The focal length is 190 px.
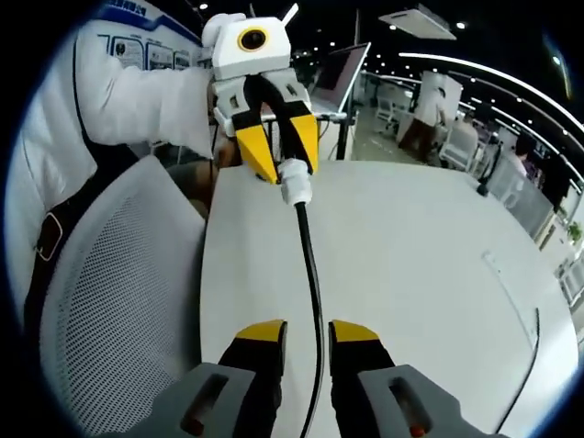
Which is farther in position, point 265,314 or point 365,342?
point 265,314

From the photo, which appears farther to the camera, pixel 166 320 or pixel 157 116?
pixel 157 116

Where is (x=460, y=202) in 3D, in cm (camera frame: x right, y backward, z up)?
(54.8, -46.0, 6.3)

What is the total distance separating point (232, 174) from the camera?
483mm

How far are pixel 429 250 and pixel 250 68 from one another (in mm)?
400

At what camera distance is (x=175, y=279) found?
0.755 ft

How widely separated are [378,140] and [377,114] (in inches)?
33.94

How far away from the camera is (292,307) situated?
22.6 cm

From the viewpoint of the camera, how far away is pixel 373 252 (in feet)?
0.982

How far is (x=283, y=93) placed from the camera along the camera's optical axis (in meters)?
0.149

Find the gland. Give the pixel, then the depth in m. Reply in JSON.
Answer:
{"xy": [294, 183], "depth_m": 0.124}

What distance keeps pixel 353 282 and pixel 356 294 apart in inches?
0.78

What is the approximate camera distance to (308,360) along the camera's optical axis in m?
0.174

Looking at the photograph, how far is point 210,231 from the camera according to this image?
1.059ft

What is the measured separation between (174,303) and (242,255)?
0.414 feet

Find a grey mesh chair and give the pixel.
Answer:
[109,303]

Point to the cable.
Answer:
[312,275]

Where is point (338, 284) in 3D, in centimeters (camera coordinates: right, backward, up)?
(6.4, -25.3, -9.0)

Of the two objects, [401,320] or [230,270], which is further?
[230,270]

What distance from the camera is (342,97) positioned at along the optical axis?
0.452 metres
